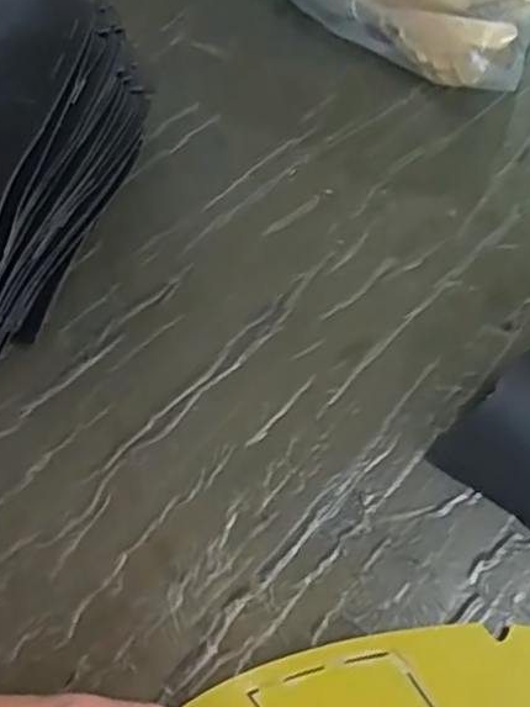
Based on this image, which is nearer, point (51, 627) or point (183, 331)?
point (51, 627)

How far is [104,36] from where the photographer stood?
1.379 feet

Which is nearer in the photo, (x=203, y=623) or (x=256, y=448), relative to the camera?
(x=203, y=623)

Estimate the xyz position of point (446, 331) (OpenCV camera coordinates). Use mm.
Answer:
(109, -14, 443)

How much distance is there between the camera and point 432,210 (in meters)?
0.49

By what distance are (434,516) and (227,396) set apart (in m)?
0.13

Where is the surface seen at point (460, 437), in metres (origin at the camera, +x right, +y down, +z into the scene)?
(0.105, 0.045, 0.404)

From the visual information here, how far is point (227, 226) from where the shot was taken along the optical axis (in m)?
0.49

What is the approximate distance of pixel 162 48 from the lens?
22.69 inches

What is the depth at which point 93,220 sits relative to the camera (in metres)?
0.45

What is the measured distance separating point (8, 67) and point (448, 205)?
29.6 centimetres

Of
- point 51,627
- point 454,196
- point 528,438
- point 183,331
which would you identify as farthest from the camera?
point 454,196

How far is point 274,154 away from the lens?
52.0 centimetres

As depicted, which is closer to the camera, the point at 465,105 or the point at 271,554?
the point at 271,554

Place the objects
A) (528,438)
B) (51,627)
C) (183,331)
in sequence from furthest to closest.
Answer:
(183,331)
(528,438)
(51,627)

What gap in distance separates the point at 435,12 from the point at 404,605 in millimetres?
406

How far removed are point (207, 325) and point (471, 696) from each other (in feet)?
0.78

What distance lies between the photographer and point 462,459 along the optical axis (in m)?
0.40

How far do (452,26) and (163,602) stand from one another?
1.429 feet

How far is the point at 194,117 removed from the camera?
539 mm

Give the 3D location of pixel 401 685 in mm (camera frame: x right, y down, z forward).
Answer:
(60, 148, 341)

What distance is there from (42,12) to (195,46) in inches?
7.90

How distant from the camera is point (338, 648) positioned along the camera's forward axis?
1.148 feet
